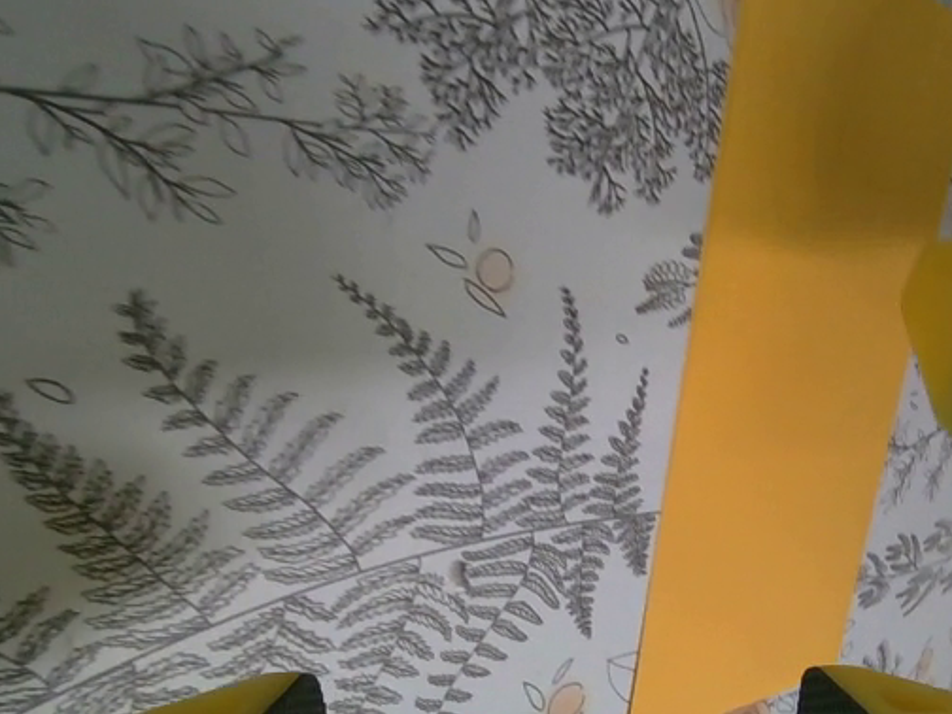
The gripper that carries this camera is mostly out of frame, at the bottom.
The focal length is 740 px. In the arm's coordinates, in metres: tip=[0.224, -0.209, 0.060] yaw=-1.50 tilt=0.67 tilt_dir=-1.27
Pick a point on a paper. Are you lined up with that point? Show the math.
Paper: at (803, 354)
Spot straight below the gripper: (390, 563)
Gap right in the picture ~ 0.116 m
Gap up in the picture ~ 0.022 m
Picture right, in the arm's axes = (cos(yaw), sin(yaw)) = (cos(-1.50), sin(-1.50)) = (0.071, -0.997)
Picture up, in the arm's axes = (-sin(yaw), cos(yaw)) = (0.997, 0.071)
Move = gap right * picture right + gap up * picture up = 0.116 * (0.071, -0.997) + 0.022 * (0.997, 0.071) = (0.030, -0.114) m
Goal = tip + move = (0.224, -0.209) + (0.030, -0.114) = (0.254, -0.323) m
Length of the move = sqrt(0.030**2 + (-0.114)**2) = 0.118 m
Lined up (within 0.02 m)? 0.118 >= 0.02, so no
